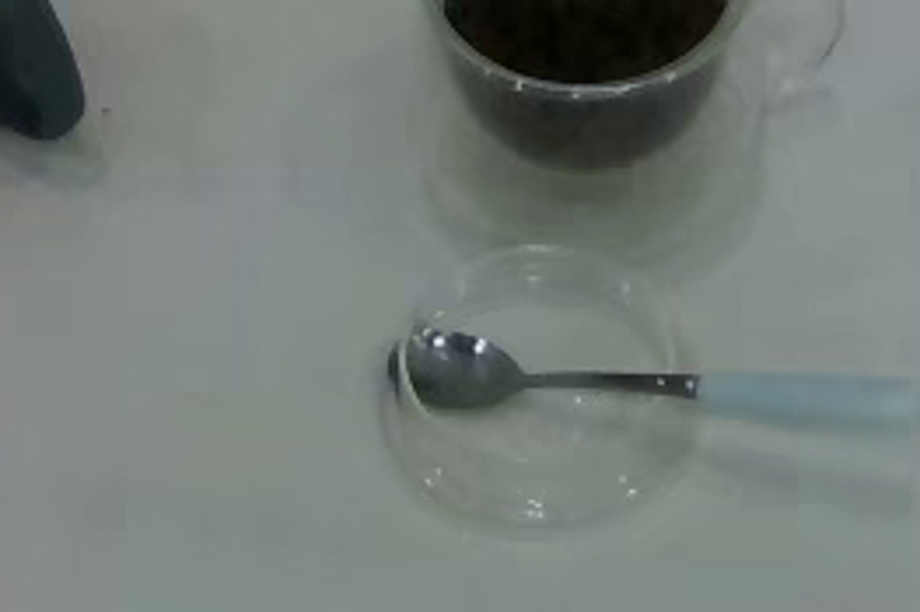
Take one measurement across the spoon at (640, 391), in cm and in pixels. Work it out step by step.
Physical span ≈ 13.9 cm
Opposite edges: (405, 366), (913, 421)
Span in pixels = √((913 − 405)² + (421 − 366)²) = 511 px
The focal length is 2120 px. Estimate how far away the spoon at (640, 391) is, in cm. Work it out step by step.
Depth = focal length × physical span / span in pixels = 2120 × 13.9 / 511 = 57.7 cm
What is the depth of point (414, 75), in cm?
64.8
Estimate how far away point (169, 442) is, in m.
0.57
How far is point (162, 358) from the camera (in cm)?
59.0
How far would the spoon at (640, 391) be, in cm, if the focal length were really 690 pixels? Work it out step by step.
Depth = focal length × physical span / span in pixels = 690 × 13.9 / 511 = 18.8 cm
